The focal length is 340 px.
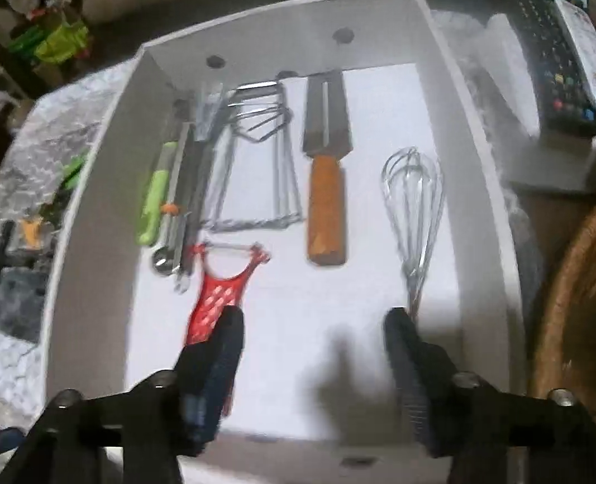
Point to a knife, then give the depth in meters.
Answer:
[327, 175], 0.289 meters

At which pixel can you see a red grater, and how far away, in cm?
[224, 293], 29.3 cm

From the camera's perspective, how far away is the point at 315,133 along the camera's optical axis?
1.080 feet

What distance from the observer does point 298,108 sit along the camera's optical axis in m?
0.353

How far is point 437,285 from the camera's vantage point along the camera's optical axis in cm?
25.2

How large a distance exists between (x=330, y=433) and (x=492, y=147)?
284 mm

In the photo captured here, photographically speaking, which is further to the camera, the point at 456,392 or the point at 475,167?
the point at 475,167

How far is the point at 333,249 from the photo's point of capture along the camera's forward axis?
10.34 inches

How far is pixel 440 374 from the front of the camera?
0.256 feet

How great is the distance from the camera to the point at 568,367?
0.655 ft

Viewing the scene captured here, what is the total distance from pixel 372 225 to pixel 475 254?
0.333 ft

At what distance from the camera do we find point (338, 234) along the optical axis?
269mm

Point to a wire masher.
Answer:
(254, 164)

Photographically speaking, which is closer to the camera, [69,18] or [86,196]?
[86,196]

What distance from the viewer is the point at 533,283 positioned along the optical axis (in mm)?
228

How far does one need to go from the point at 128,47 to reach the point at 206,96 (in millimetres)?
897

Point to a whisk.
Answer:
(414, 192)

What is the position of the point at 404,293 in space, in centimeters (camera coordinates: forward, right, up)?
(25.8, 8.2, -4.1)

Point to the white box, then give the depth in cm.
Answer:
(475, 142), 18.0 cm

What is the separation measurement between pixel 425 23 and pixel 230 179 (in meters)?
0.237

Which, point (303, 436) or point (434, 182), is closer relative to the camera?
point (303, 436)

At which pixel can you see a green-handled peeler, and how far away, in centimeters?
(157, 200), 33.4 centimeters

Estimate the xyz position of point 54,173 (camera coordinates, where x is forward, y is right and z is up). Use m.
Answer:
(0.430, -0.380, 0.099)
